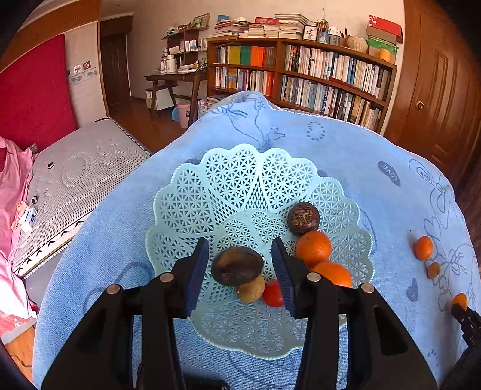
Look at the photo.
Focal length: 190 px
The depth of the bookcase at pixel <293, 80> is 1142 mm.
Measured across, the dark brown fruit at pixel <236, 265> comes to 41 mm.
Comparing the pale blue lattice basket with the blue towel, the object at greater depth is the blue towel.
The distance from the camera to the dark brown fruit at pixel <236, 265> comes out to 133 mm.
